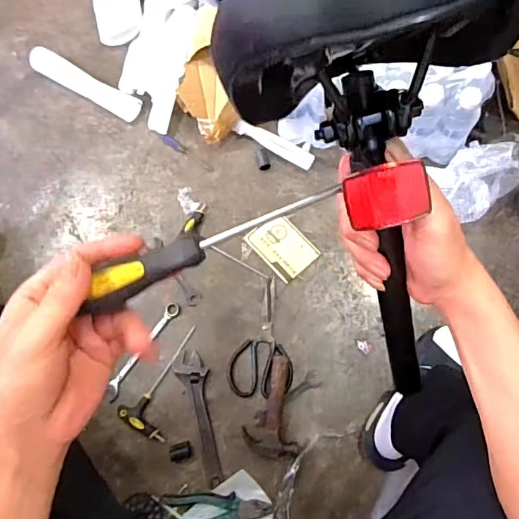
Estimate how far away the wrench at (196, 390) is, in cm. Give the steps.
Opposite edges: (185, 351), (224, 479)
Physical size across the view ≈ 24.2 cm
Apparent size = √((224 − 185)² + (479 − 351)²) = 134 px
Focal length ≈ 490 px
Depth = focal length × physical size ÷ apparent size = 490 × 24.2 ÷ 134 = 88.5 cm
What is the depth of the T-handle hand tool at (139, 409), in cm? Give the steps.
Opposite edges: (192, 326), (160, 443)
Physical size across the view ≈ 22.0 cm
Apparent size = √((192 − 160)² + (443 − 326)²) = 121 px
Depth = focal length × physical size ÷ apparent size = 490 × 22.0 ÷ 121 = 89.1 cm
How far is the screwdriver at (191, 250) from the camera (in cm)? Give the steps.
Opposite edges: (91, 315), (336, 185)
Physical size across the view ≈ 19.3 cm
Apparent size = √((336 − 91)² + (315 − 185)²) = 277 px
Depth = focal length × physical size ÷ apparent size = 490 × 19.3 ÷ 277 = 34.1 cm
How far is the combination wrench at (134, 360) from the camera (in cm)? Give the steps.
Opposite edges: (177, 303), (108, 397)
Physical size across the view ≈ 21.6 cm
Apparent size = √((177 − 108)² + (397 − 303)²) = 117 px
Depth = focal length × physical size ÷ apparent size = 490 × 21.6 ÷ 117 = 90.5 cm
